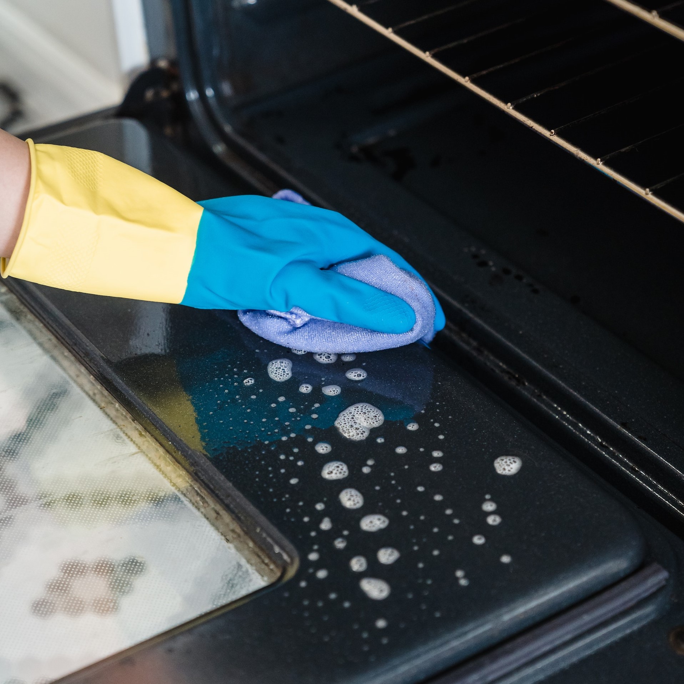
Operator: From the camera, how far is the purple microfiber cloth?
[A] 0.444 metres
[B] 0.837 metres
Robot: B
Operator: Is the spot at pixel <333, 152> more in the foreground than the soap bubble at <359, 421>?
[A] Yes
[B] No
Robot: B
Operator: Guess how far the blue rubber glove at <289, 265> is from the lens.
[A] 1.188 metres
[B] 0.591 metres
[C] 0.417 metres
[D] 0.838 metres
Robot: D
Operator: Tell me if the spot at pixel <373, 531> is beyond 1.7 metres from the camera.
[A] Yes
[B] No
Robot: B
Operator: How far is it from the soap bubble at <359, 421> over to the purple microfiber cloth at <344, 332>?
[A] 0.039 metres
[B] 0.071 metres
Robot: B
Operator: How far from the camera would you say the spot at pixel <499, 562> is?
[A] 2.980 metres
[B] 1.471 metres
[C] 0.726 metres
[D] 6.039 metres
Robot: C
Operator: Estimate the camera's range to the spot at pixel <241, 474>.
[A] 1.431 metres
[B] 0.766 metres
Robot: B
